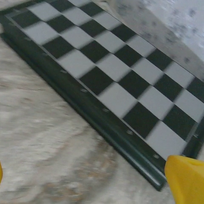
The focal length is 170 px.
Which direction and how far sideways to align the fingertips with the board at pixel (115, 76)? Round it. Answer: right by 2 inches
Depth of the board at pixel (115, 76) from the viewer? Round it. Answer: 10 inches
